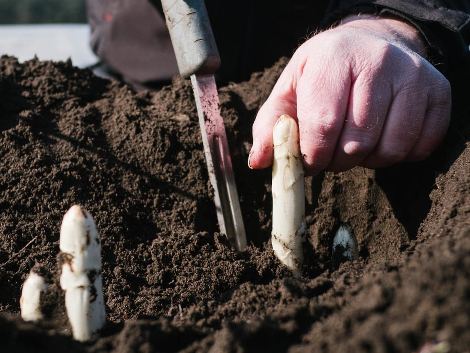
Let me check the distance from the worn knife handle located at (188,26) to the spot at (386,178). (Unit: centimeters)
14.5 centimeters.
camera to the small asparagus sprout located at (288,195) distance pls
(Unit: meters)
0.291 meters.
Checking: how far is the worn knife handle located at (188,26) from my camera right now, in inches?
12.7 inches.
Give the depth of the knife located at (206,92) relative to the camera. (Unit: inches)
13.0 inches.
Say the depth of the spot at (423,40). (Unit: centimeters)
35.3 centimeters.
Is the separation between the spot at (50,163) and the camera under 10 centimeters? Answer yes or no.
No.
